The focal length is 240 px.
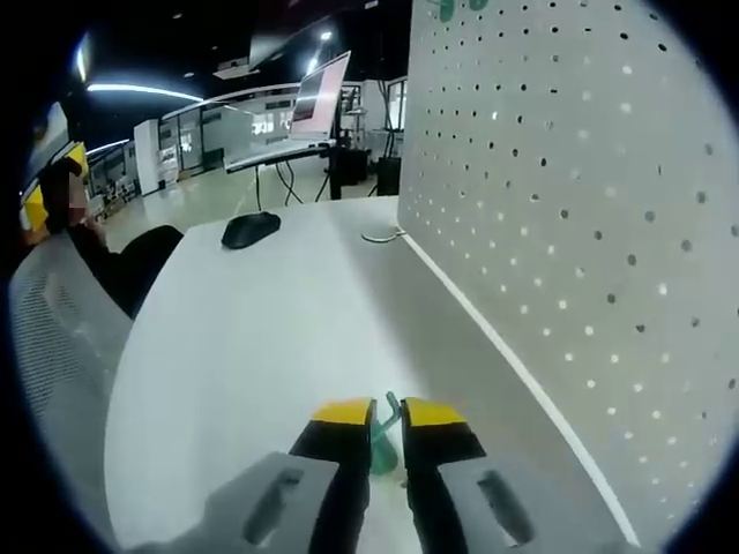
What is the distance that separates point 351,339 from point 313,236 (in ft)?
0.656

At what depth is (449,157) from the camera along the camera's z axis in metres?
0.206

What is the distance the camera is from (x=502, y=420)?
0.138 meters

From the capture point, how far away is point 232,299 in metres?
0.222

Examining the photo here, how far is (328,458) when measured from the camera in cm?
5.6

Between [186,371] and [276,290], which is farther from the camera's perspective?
[276,290]

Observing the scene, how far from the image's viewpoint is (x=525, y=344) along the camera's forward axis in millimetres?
162

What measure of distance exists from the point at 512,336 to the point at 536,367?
3.4 centimetres

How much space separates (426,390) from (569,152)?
0.182 metres

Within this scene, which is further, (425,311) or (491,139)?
(425,311)

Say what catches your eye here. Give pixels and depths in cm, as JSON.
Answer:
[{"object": "dark computer mouse", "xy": [251, 229], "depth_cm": 32.4}, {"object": "white pegboard", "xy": [577, 208], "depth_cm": 10.3}, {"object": "small green hook", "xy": [382, 443], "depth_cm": 12.8}, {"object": "white table", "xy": [254, 346], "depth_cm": 17.9}]

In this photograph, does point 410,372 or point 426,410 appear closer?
point 426,410

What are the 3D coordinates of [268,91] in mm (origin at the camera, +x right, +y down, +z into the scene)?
(-2583, -4306, 3710)

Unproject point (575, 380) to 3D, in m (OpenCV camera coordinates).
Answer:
(0.128, 0.064, 0.116)

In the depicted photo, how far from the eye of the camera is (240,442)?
0.372 feet

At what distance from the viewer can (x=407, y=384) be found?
6.43 inches

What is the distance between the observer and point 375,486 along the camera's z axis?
4.11 inches

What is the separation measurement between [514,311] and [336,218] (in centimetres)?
31.5
